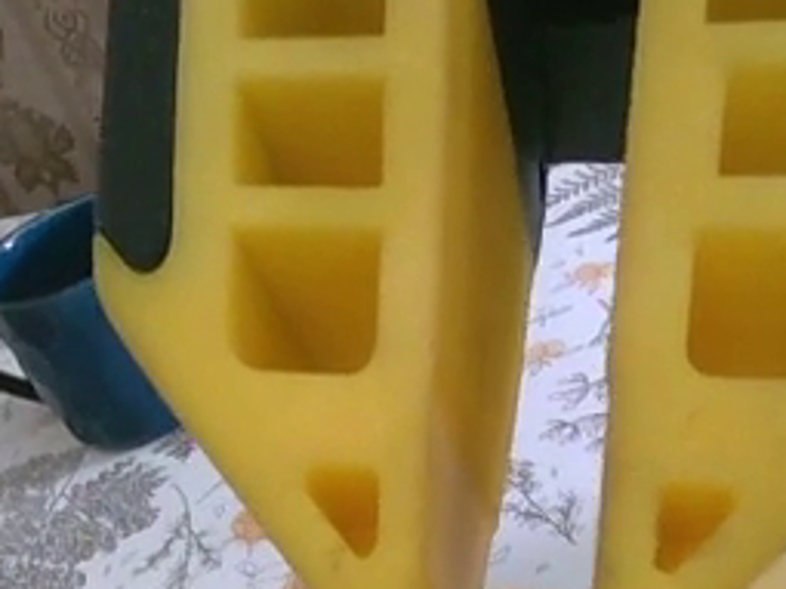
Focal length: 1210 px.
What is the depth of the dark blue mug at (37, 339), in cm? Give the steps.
Physical span ~ 9.1 cm
Edges: (0, 242), (74, 435)
Apparent span = sqrt((74 - 0)**2 + (435 - 242)**2) = 207 px
Depth = focal length * physical span / apparent span = 1210 * 9.1 / 207 = 53.2 cm
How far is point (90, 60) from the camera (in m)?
0.763
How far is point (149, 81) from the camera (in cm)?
8.8
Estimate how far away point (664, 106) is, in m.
0.079
